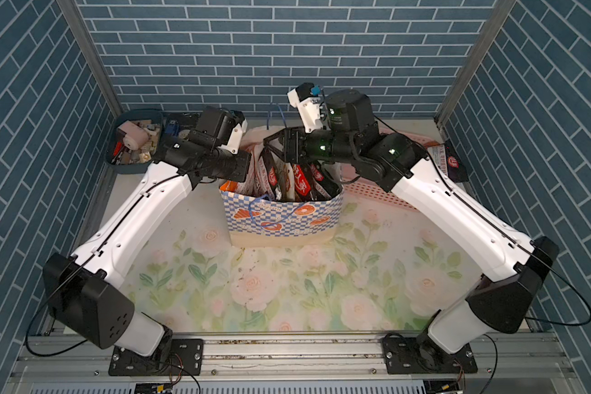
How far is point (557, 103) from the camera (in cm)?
77.4
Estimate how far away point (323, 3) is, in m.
0.937
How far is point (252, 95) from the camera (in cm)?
118.3
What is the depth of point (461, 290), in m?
0.855
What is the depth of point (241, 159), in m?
0.696
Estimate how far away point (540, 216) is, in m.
0.819
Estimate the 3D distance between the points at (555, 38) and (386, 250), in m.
0.656
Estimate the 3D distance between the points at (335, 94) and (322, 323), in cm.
56.5
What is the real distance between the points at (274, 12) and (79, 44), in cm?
58.7
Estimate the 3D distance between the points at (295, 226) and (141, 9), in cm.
73.9
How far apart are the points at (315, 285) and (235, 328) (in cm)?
22.0
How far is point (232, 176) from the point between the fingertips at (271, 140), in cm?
11.1
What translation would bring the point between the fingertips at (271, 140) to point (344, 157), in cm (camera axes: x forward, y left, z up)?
-12.9, -12.3, -3.1
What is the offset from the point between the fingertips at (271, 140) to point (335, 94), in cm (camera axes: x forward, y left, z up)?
-14.2, -10.6, 7.3
